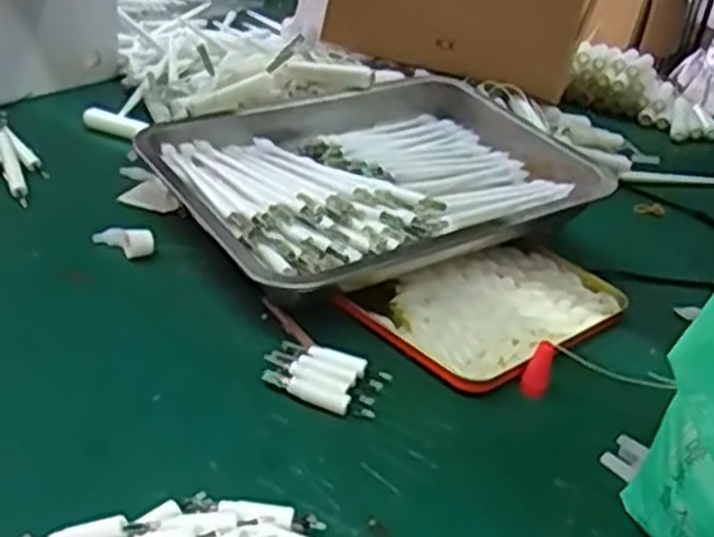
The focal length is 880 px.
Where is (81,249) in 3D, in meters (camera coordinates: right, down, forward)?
(-0.221, -0.015, 0.708)

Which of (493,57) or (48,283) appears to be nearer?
(48,283)

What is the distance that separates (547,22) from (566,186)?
230mm

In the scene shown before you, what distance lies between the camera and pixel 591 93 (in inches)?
44.94

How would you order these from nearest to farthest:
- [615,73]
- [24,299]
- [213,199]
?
1. [24,299]
2. [213,199]
3. [615,73]

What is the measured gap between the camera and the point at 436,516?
503 millimetres

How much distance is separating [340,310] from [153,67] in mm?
486

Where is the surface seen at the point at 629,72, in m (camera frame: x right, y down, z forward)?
(0.347, -0.250, 1.117)

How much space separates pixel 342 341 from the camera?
0.622 m

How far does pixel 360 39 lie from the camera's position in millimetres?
974

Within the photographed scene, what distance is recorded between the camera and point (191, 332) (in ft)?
2.060

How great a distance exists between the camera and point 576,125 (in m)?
0.999

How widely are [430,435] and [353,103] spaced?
0.419 meters

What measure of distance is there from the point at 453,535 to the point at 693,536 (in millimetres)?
127

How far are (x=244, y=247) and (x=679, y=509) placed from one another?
0.347 m

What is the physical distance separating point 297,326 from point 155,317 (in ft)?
0.336

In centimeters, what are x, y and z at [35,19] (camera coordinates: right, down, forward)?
(-33.5, -26.0, 92.4)

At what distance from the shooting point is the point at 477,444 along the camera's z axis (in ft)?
1.855

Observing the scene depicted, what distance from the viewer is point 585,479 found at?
546mm

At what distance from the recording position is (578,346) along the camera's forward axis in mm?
659

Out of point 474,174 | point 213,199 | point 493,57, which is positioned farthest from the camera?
point 493,57

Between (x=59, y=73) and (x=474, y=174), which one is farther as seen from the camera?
(x=59, y=73)

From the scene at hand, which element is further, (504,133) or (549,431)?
(504,133)
